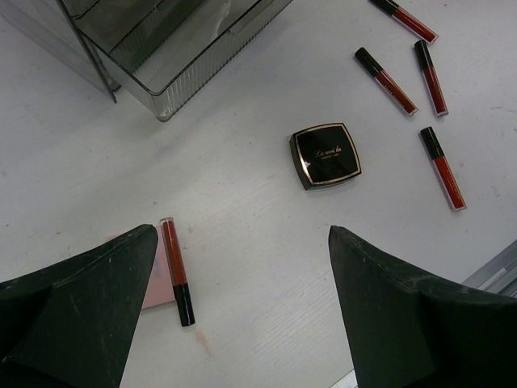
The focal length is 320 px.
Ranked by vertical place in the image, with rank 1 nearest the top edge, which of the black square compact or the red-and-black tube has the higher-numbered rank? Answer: the red-and-black tube
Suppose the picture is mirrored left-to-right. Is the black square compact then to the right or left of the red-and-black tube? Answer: left
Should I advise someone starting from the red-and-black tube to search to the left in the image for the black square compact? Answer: no
